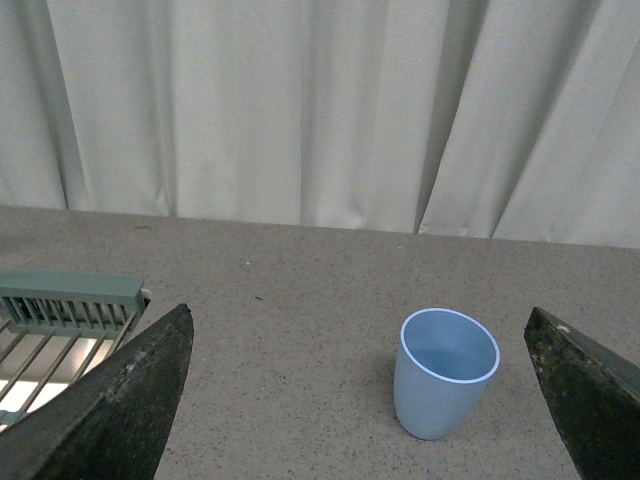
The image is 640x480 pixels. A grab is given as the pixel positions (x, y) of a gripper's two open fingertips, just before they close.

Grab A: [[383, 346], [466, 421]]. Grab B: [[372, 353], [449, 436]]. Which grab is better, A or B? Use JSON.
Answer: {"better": "A", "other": "slips"}

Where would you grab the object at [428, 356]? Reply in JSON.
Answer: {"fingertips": [[392, 341], [497, 386]]}

